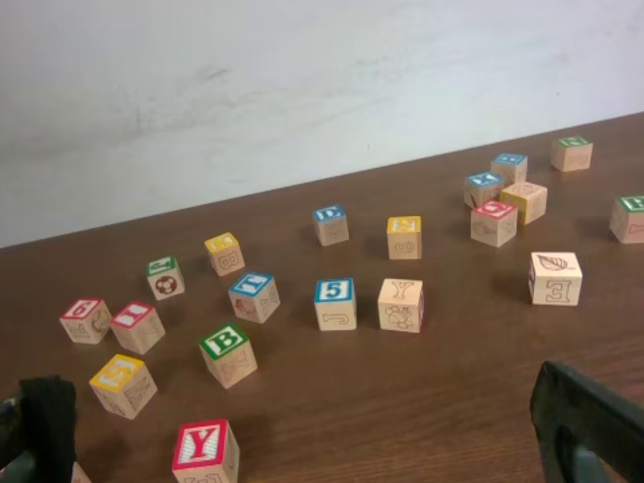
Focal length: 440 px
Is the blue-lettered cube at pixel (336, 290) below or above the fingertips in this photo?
above
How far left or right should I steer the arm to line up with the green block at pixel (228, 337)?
left by 1.8in
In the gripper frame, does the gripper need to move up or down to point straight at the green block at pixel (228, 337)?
down
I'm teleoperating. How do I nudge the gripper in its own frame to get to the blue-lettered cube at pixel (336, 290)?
right by 1.4in, down by 4.6in, forward by 8.9in
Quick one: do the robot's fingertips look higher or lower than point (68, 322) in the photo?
lower
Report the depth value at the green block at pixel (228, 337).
12.8in
